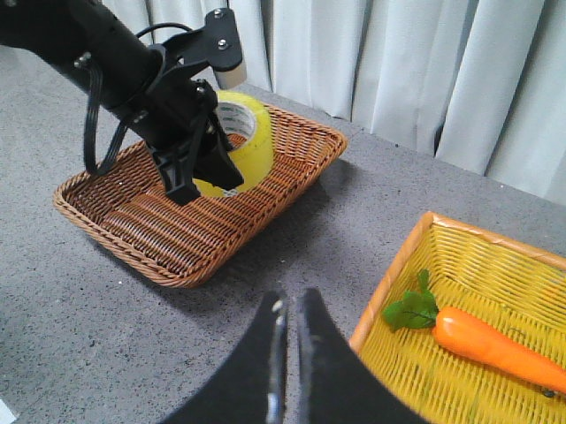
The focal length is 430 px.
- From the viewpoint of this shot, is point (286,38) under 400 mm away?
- No
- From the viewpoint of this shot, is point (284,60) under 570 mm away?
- No
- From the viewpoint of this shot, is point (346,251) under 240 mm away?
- No
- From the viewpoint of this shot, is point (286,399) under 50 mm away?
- No
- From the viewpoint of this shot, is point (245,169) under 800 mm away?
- Yes
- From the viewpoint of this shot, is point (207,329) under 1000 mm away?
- Yes
